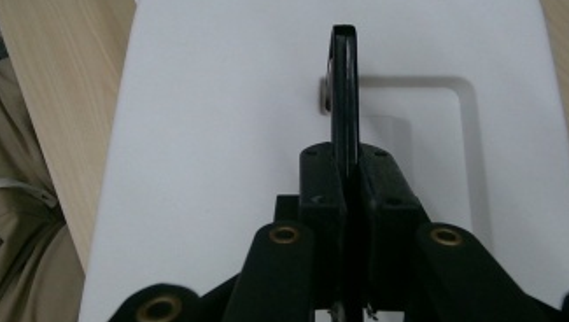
> What's the distance between the black handle at pixel (342,84) and the spot at pixel (175,27)? Give it in centimetres. Digits only.
9.8
> How far is the black handle at pixel (342,84) from me, looking through this camera? Give it in centimetres. Digits only.
10.2
> Give me the range from the camera to the spot at pixel (41,104). Give it in centimetres. Digits only.
35.9
> Depth to the spot at pixel (510,76), please. Give it in centimetres. Digits only.
14.7
> Of the two, the spot at pixel (107,142) and the spot at pixel (132,81), which one is farther back?
spot at pixel (107,142)
